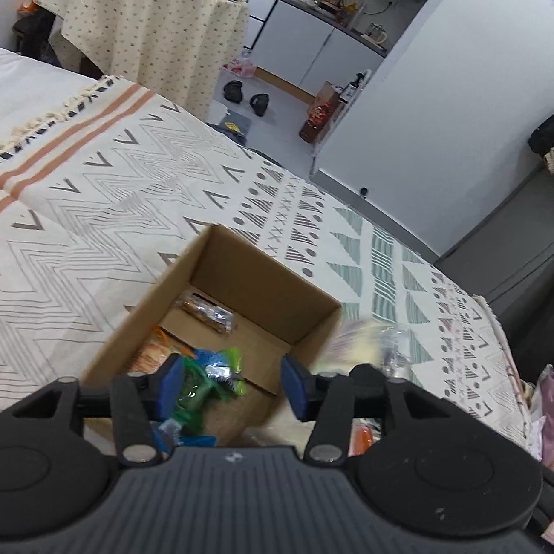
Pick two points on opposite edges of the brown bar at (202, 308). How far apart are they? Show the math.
Actual span: about 5.9 cm
Endpoints: (184, 297), (232, 327)
Span in the image = sqrt((232 - 184)^2 + (327 - 297)^2) = 57 px
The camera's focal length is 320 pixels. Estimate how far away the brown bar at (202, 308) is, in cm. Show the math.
Depth = focal length * actual span / span in the image = 320 * 5.9 / 57 = 33.1 cm
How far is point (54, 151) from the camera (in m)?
0.406
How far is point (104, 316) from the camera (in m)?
0.300
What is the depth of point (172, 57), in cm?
60.9
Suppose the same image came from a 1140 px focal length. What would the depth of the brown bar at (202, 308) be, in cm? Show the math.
Depth = focal length * actual span / span in the image = 1140 * 5.9 / 57 = 118.0 cm
